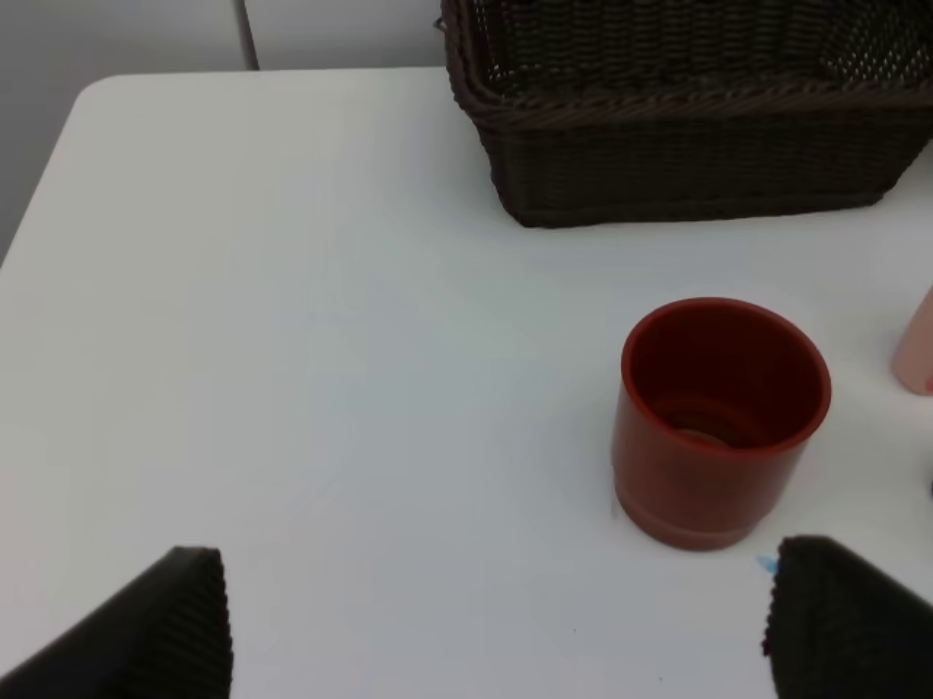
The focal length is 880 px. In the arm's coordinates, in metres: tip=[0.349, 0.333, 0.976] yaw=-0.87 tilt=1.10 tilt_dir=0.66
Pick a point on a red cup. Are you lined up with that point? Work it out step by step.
Red cup: pixel (723, 414)
Where the gripper would land if lowered straight down: below the picture
Offset right in the picture: about 0.142 m
Offset up in the picture: about 0.203 m
Picture right, in the arm's axes = (cos(yaw), sin(yaw)) = (cos(-0.87), sin(-0.87)) = (0.645, -0.764)
Picture up, in the arm's axes = (-sin(yaw), cos(yaw)) = (0.764, 0.645)
Move = offset right * picture right + offset up * picture up = 0.142 * (0.645, -0.764) + 0.203 * (0.764, 0.645) = (0.247, 0.022) m
Goal = tip + move = (0.349, 0.333) + (0.247, 0.022) = (0.596, 0.355) m
Length of the move = sqrt(0.247^2 + 0.022^2) = 0.248 m
Lined up (within 0.02 m)? 0.248 >= 0.02, so no
